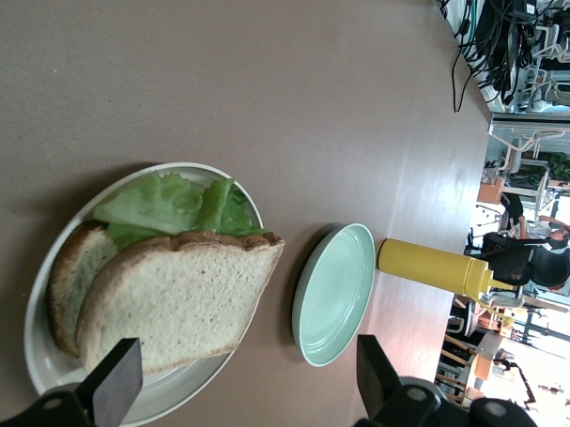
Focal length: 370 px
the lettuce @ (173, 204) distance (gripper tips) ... 11 cm.
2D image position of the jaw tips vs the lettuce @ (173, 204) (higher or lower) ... Lower.
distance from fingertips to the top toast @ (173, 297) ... 9 cm.
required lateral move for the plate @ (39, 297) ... Left.
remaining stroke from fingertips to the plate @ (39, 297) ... 5 cm.
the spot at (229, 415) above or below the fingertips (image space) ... Below.
